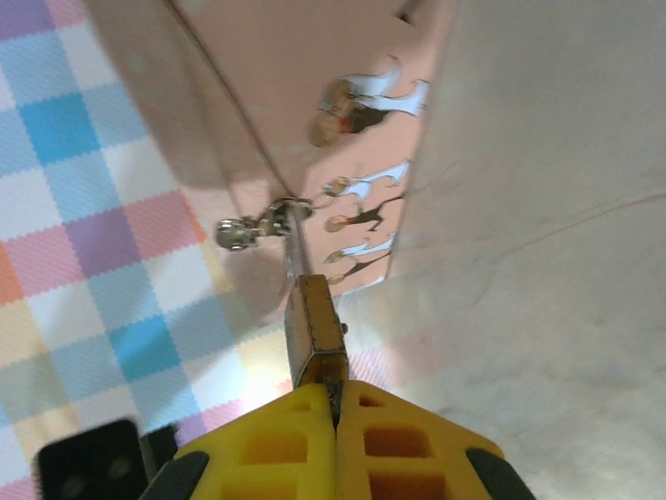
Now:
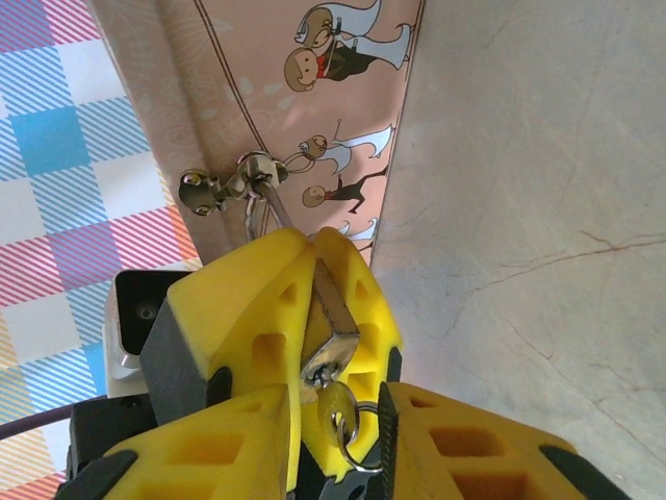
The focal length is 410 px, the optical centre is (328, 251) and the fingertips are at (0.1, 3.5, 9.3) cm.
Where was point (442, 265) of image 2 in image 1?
[472, 228]
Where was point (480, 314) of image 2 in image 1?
[515, 277]
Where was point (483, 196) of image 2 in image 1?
[520, 148]
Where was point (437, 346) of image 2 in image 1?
[465, 316]
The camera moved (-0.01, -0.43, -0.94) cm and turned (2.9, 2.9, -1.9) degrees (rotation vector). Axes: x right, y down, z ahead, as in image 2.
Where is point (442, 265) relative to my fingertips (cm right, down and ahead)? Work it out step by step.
Match in image 1: (472, 228)
Lens distortion: small, but there's too little parallax to triangulate reliably
Depth by eye ~ 14.9 cm
Right of the camera = (x - centre x) * depth / focal length = (442 - 328) * 14.9 / 410 = 4.1 cm
Down from the camera = (y - centre y) * depth / focal length = (265 - 251) * 14.9 / 410 = 0.5 cm
Offset = (right, down, depth) - fingertips = (4.1, 0.5, 14.9) - (0.1, 3.5, 9.3) = (4.0, -3.0, 5.6) cm
Is that point where the fingertips would close? no
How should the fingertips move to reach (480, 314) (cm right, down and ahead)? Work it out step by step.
Match in image 1: (515, 277)
Lens distortion: small, but there's too little parallax to triangulate reliably
Depth by eye ~ 13.3 cm
Right of the camera = (x - centre x) * depth / focal length = (480 - 328) * 13.3 / 410 = 4.9 cm
Down from the camera = (y - centre y) * depth / focal length = (314 - 251) * 13.3 / 410 = 2.0 cm
Offset = (right, down, depth) - fingertips = (4.9, 2.0, 13.3) - (0.1, 3.5, 9.3) = (4.8, -1.5, 4.0) cm
Is that point where the fingertips would close? no
